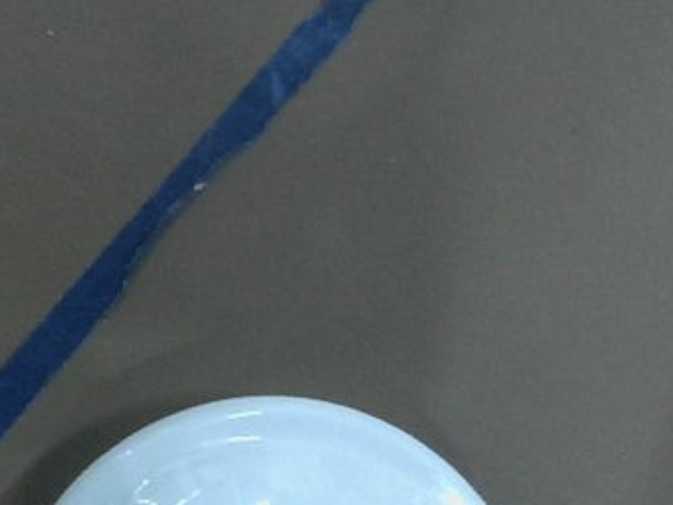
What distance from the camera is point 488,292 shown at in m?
0.200

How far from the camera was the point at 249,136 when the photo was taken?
19.4cm

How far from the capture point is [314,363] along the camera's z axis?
195 mm

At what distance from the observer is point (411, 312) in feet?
0.650

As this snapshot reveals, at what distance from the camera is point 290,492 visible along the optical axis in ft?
0.616

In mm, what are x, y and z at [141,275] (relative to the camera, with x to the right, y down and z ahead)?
(-41, 5, 190)

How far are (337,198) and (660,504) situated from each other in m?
0.095

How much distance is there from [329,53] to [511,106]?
0.135 feet

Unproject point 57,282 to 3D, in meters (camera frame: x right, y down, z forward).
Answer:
(-0.059, 0.006, 0.187)

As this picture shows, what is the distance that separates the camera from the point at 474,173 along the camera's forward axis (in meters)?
0.200

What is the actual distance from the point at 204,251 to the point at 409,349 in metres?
0.049

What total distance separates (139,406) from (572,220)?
0.101 metres

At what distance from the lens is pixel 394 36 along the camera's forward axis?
0.198m

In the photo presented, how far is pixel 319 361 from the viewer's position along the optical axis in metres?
0.195

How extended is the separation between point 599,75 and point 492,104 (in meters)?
0.025

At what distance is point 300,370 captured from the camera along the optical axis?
195 mm

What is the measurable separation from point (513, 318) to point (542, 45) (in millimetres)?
60

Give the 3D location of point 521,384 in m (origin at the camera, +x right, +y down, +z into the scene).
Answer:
(0.039, 0.028, 0.201)
